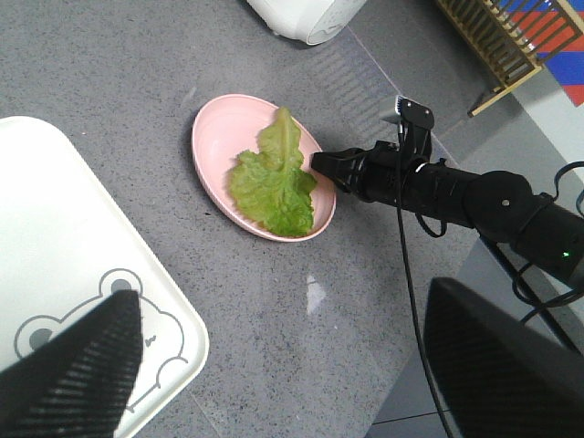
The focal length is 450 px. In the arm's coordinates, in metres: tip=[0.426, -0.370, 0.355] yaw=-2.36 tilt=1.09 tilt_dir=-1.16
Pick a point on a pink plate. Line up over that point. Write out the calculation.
Pink plate: pixel (228, 125)
Where the gripper would land: (38, 431)
Gap right in the picture: about 0.116 m
Gap up in the picture: about 0.337 m
Picture right, in the arm's axes = (cos(yaw), sin(yaw)) = (cos(-2.36), sin(-2.36)) = (-0.710, -0.704)
Picture up, in the arm's axes = (-sin(yaw), cos(yaw)) = (0.704, -0.710)
Move = gap right * picture right + gap up * picture up = 0.116 * (-0.710, -0.704) + 0.337 * (0.704, -0.710) = (0.155, -0.321) m
Goal = tip + move = (0.426, -0.370) + (0.155, -0.321) = (0.581, -0.691) m
Distance to move = sqrt(0.155^2 + (-0.321)^2) = 0.356 m
Lined up before the move (within 0.02 m)? 0.356 >= 0.02, so no
